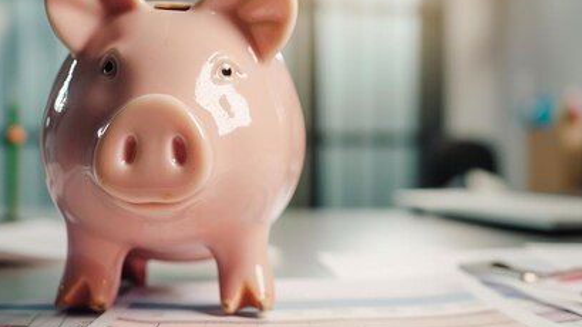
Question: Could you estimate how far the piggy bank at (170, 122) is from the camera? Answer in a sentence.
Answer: The camera is 0.331 meters from the piggy bank at (170, 122).

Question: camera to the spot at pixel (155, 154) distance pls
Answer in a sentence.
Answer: It's roughly 0.330 meters from the lens.

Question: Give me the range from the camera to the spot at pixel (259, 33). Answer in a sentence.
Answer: The spot at pixel (259, 33) sits about 0.371 meters away.

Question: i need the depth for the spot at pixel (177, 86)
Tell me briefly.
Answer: Around 0.343 meters.

